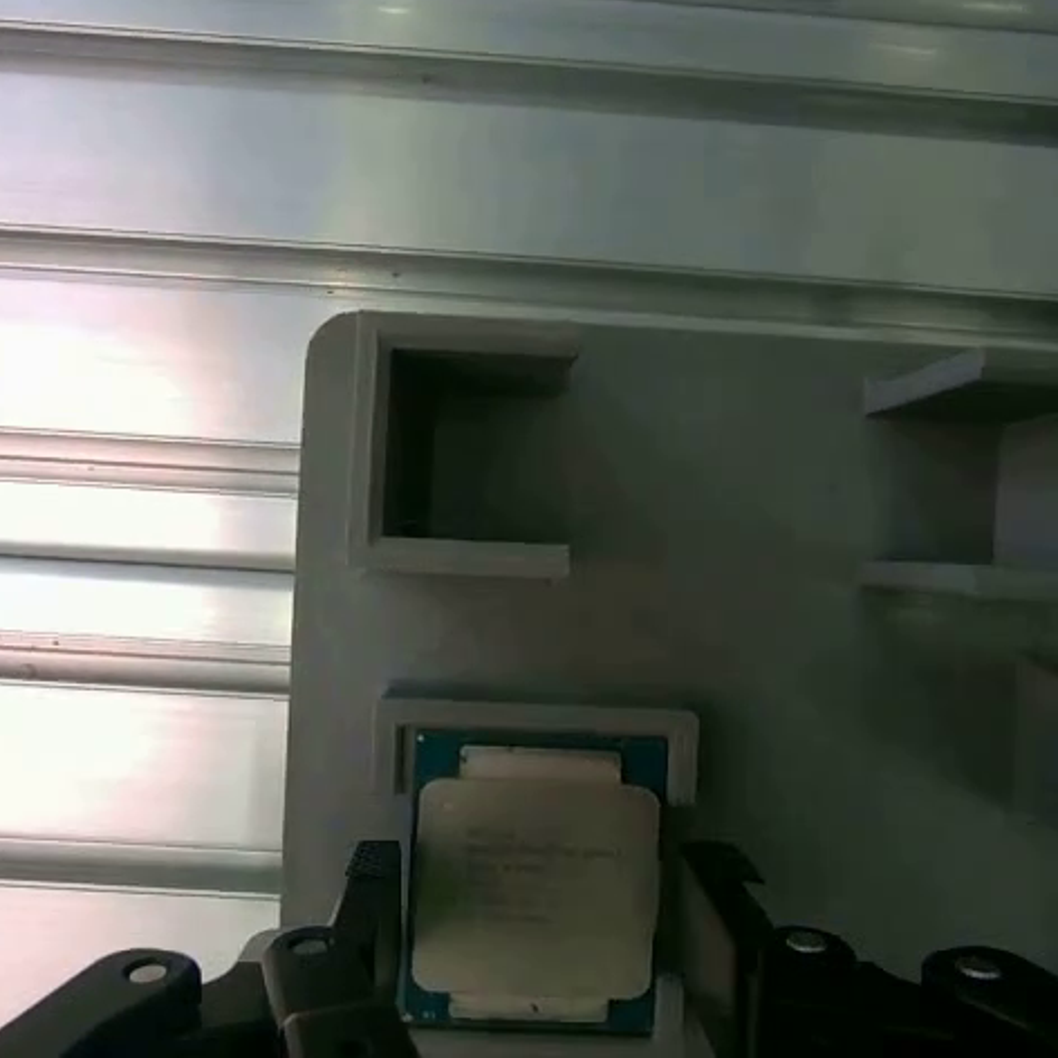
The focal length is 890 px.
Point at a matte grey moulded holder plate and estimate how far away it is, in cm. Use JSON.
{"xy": [1034, 485], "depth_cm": 15.9}
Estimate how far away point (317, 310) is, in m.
0.174
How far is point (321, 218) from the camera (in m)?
0.174
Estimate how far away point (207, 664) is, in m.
0.175
